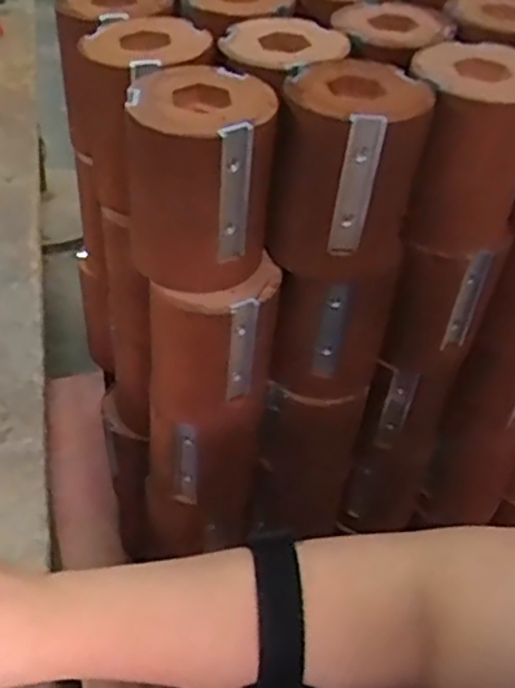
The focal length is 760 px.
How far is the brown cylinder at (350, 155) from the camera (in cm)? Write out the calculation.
Edge pixels: (350, 58), (350, 276)
Real size ≈ 12.6 cm
Size in pixels = 276 − 58 = 218 px
Depth = focal length × real size ÷ size in pixels = 760 × 12.6 ÷ 218 = 43.9 cm
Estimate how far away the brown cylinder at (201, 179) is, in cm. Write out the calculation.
Edge pixels: (201, 65), (201, 292)
Real size ≈ 12.8 cm
Size in pixels = 292 − 65 = 227 px
Depth = focal length × real size ÷ size in pixels = 760 × 12.8 ÷ 227 = 42.9 cm
